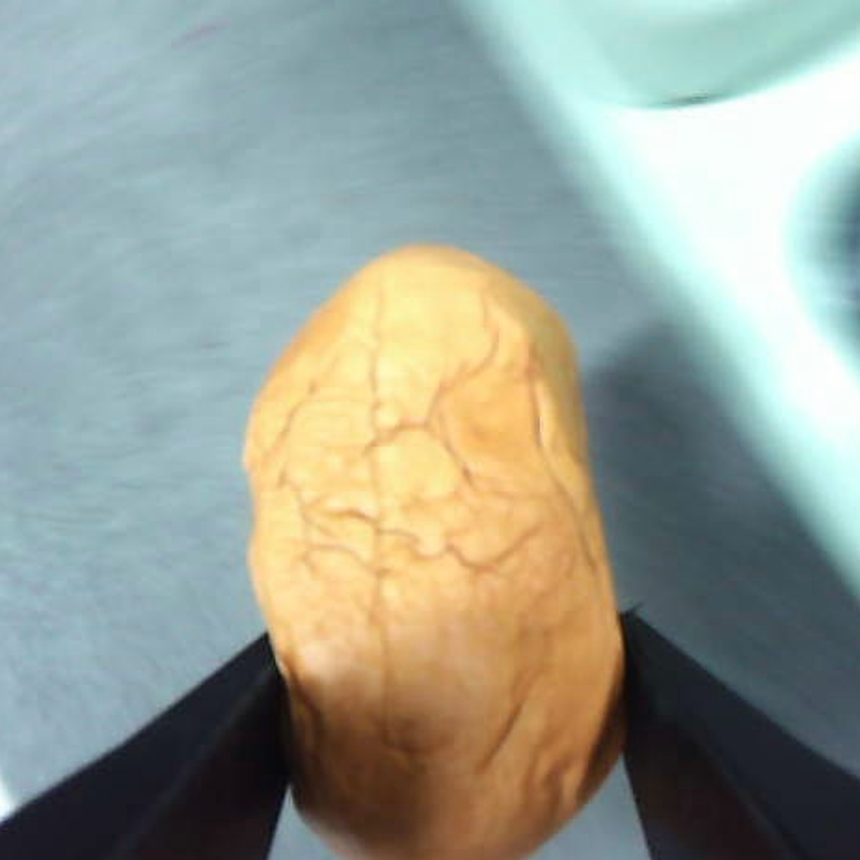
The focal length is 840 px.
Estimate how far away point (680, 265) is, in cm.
17.6
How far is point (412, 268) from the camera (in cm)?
11.8
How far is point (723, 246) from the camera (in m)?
0.166
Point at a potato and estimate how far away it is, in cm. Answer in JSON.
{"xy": [430, 663], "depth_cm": 9.6}
